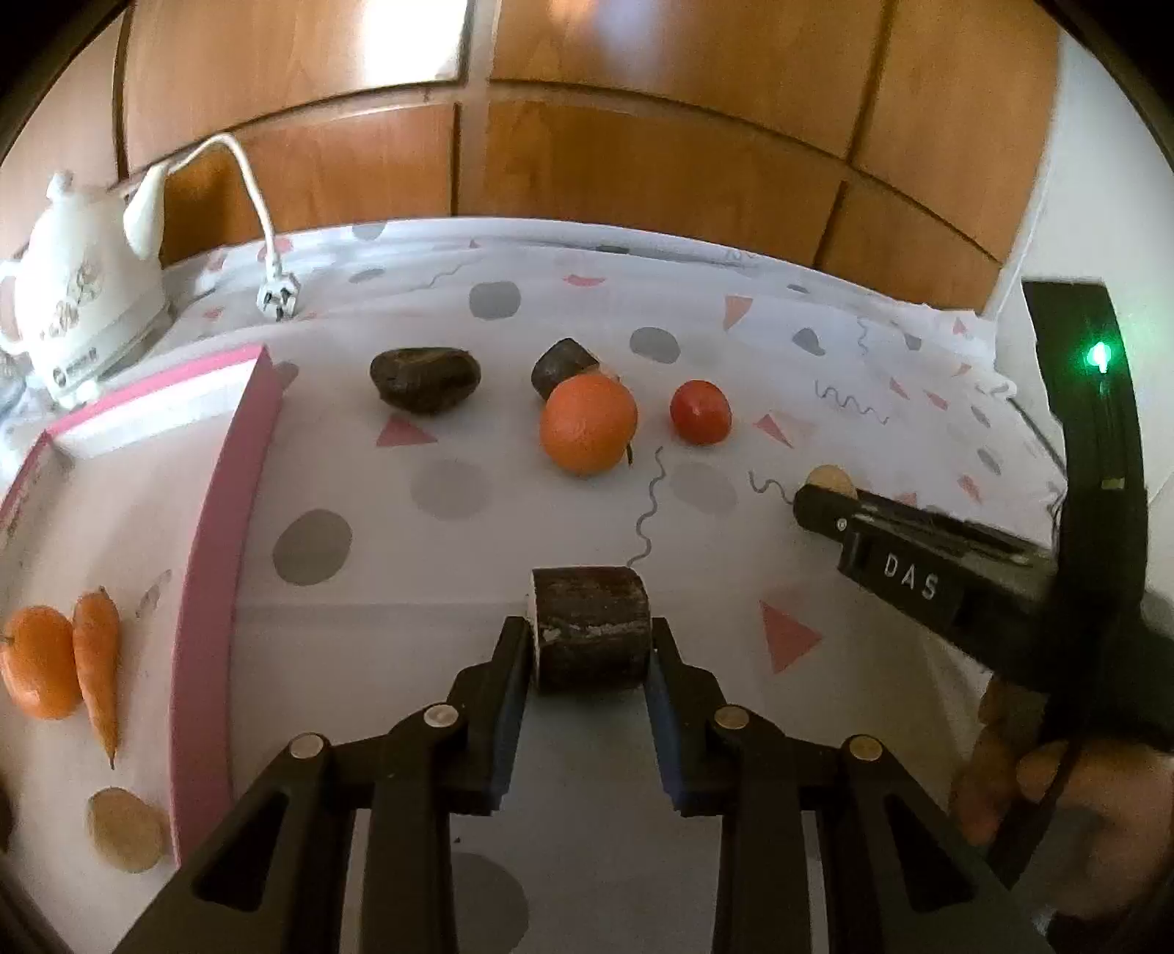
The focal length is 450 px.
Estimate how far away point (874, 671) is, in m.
0.134
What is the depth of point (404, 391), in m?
0.168
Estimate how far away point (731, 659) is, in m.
0.132
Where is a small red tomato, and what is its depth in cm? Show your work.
Location: (698, 409)
Endpoints: (700, 380), (700, 445)
Size in pixels = 445 − 380 = 65 px
True size ≈ 3.0 cm
Distance = focal length × true size ÷ size in pixels = 450 × 3.0 ÷ 65 = 20.8 cm
